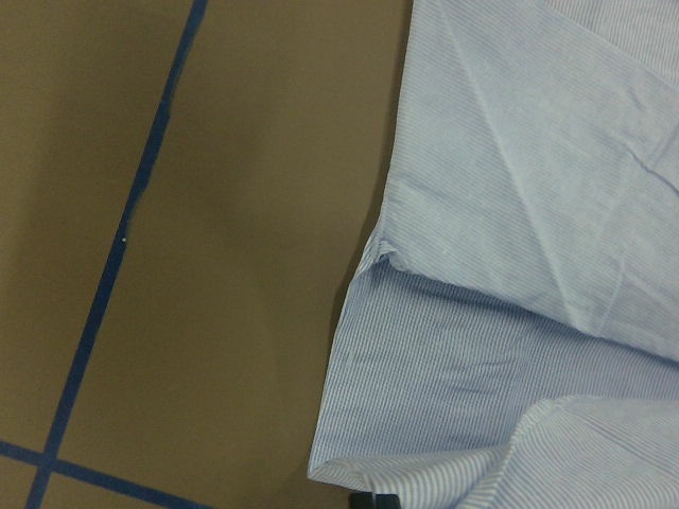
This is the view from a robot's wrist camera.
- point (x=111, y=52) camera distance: 340 mm
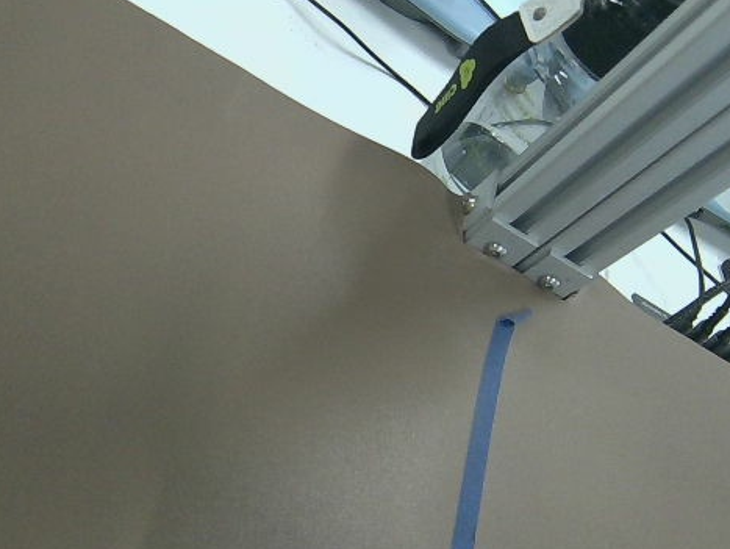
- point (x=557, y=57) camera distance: 347 mm
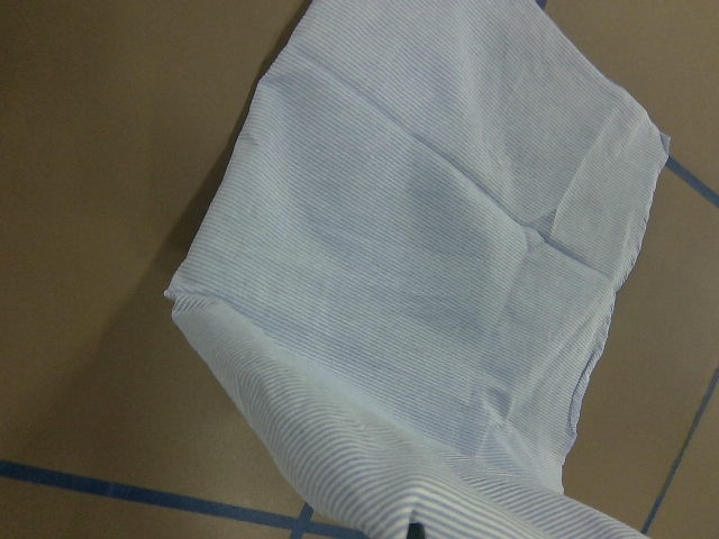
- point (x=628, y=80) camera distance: 440 mm
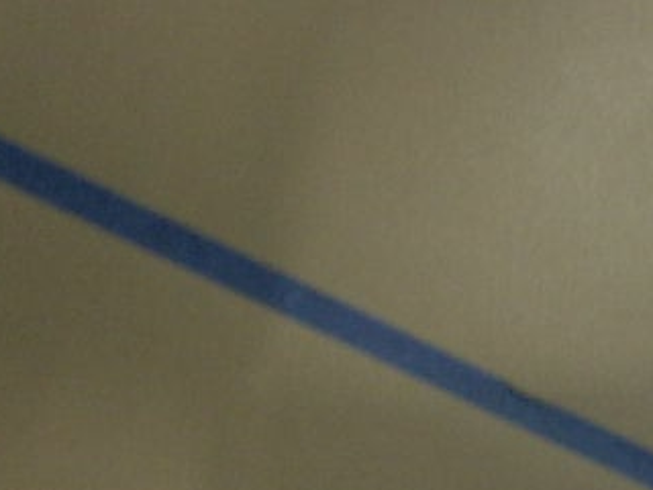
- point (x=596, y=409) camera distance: 260 mm
